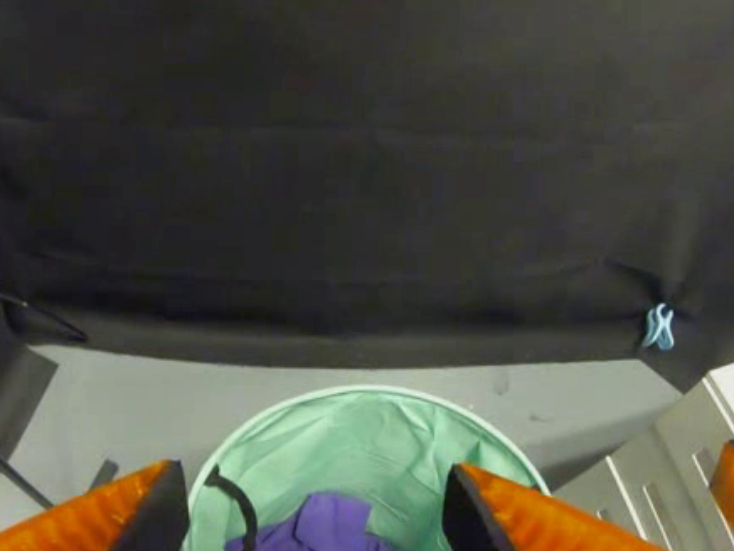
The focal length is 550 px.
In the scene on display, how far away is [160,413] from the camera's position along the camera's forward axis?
86.1 cm

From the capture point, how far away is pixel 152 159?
2.069 ft

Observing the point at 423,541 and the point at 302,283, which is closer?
the point at 423,541

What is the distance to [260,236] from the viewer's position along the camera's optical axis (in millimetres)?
760

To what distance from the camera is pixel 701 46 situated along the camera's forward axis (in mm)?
566

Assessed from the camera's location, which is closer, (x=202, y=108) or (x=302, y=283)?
(x=202, y=108)

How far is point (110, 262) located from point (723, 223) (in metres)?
1.092

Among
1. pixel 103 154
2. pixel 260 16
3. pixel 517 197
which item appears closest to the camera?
pixel 260 16

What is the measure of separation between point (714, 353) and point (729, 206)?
1.384ft

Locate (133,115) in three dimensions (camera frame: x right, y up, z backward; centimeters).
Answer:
(-28.1, 21.8, -57.4)

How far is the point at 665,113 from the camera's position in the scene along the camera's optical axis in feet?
2.144

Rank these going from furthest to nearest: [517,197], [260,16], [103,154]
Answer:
[517,197]
[103,154]
[260,16]

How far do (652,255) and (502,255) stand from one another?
31.9 cm

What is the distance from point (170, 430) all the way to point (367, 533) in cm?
42.9

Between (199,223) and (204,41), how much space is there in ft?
1.001

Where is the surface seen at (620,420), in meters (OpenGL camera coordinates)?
(0.531, -0.347, -0.990)

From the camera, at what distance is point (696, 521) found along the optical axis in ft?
1.449

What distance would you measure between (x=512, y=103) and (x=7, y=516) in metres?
0.995

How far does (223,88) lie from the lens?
22.18 inches

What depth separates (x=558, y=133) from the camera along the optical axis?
2.188 ft

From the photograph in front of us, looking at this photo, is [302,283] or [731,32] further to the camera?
[302,283]

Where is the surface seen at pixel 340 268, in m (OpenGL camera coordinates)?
(-0.040, 0.011, -0.831)

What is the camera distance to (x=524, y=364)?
3.579 feet
